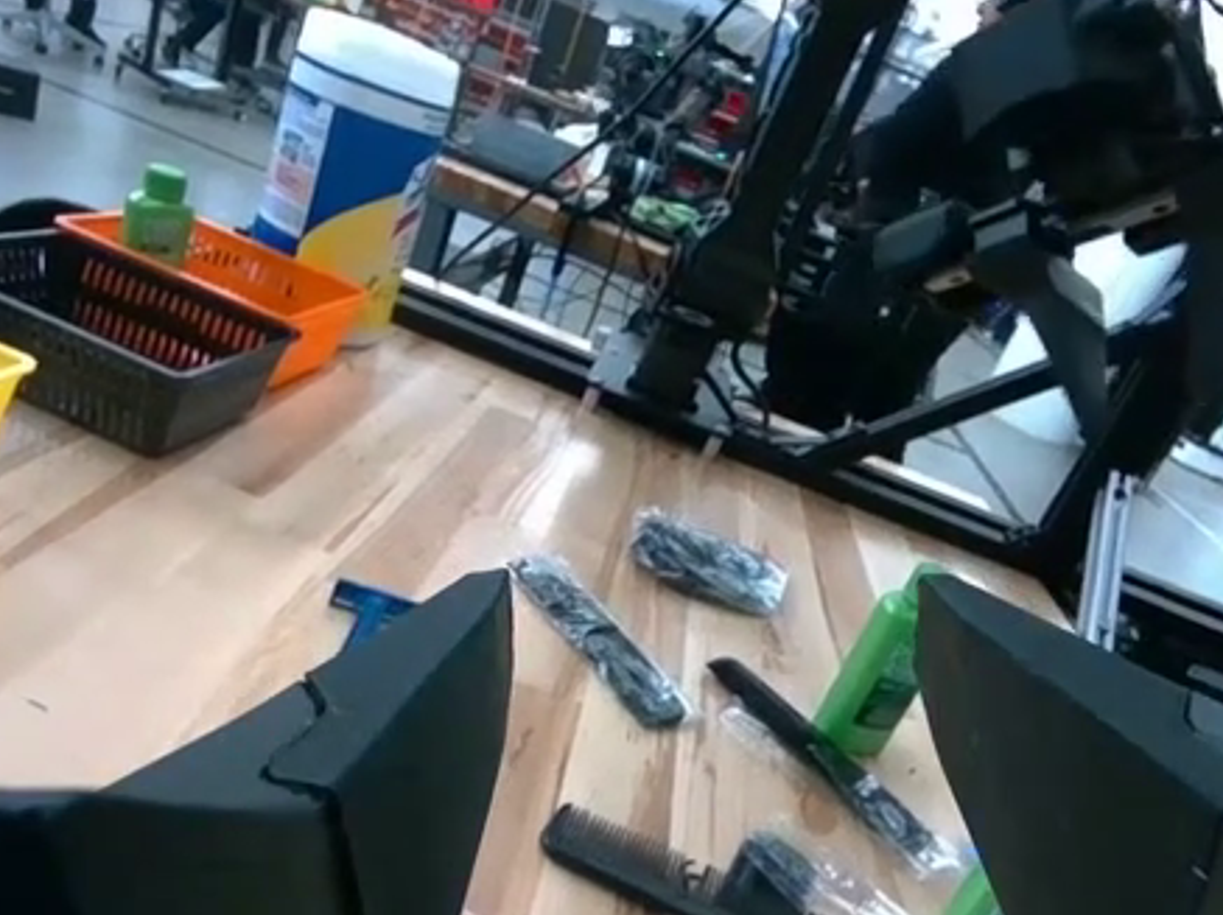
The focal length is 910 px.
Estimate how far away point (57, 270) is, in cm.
51.2
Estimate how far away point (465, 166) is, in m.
1.675
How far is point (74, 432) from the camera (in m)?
0.436
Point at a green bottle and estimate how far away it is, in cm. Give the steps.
Pixel: (158, 211)
Edge pixels: (151, 257), (168, 166)
Apparent span = √((168 - 151)² + (257 - 166)²) = 93 px
Real span ≈ 5.4 cm
Depth = focal length · real span / apparent span = 910 · 5.4 / 93 = 52.8 cm
